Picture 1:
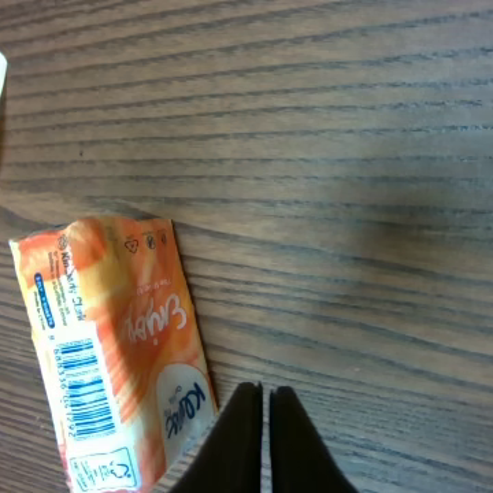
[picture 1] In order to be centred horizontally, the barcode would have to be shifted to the right.
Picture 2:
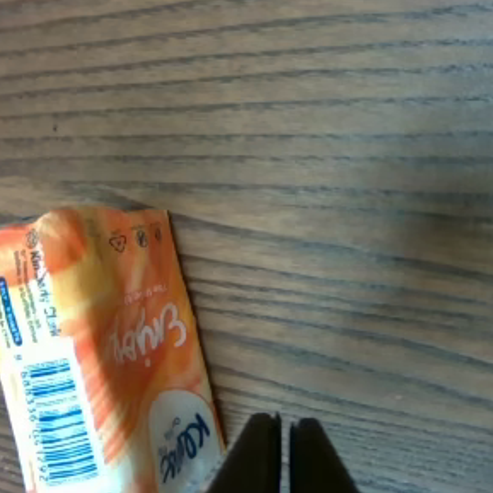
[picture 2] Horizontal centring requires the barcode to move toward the right.
